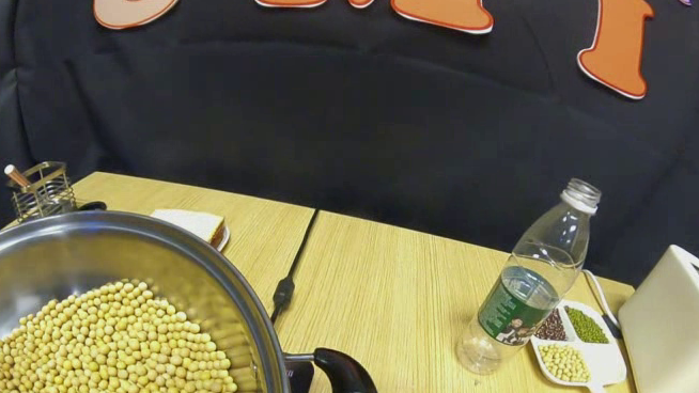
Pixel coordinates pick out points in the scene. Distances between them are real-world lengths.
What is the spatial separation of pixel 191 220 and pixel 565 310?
505 mm

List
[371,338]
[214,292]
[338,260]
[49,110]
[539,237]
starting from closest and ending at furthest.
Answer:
[214,292] < [539,237] < [371,338] < [338,260] < [49,110]

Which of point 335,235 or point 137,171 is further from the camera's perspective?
point 137,171

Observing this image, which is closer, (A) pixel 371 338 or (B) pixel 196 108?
(A) pixel 371 338

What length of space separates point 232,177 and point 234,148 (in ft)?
0.212

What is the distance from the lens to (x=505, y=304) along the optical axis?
25.4 cm

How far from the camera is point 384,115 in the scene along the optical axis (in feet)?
1.695

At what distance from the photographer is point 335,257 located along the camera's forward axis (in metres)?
0.423

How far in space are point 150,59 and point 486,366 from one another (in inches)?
27.76

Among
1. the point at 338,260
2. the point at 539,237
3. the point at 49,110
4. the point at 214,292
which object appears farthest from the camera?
the point at 49,110

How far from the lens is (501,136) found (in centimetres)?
51.3

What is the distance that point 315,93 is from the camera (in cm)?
51.0

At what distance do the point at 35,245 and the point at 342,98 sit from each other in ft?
1.481

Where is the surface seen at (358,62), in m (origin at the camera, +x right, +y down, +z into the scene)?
(0.019, -0.231, 0.480)

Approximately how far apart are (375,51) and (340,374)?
1.573 ft

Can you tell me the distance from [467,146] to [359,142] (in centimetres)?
17.4

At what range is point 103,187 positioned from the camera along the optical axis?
0.506 meters

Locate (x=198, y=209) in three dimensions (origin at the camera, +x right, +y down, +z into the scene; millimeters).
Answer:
(-224, 16, 474)

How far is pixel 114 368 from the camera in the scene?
145 mm

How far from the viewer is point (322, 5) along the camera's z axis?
0.438m

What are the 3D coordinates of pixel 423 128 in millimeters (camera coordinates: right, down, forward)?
(117, -123, 521)

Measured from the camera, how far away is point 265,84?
1.667ft

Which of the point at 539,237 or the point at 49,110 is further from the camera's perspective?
the point at 49,110
